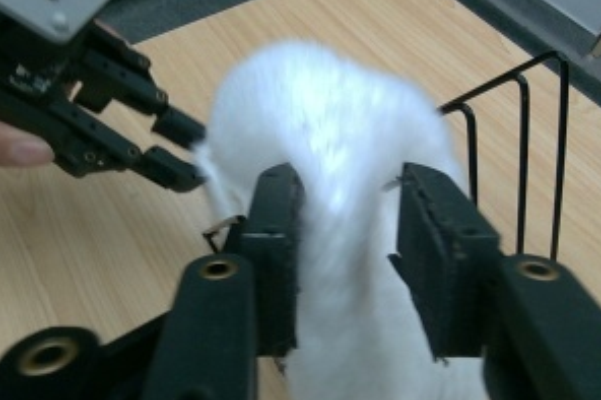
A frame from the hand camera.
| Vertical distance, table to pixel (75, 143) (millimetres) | 125 |
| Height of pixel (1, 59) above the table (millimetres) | 162 |
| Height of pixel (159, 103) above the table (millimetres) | 106 |
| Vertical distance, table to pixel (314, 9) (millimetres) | 0 |
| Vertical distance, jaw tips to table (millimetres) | 204 |
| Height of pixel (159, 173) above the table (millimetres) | 89 |
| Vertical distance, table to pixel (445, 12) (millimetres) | 0 |
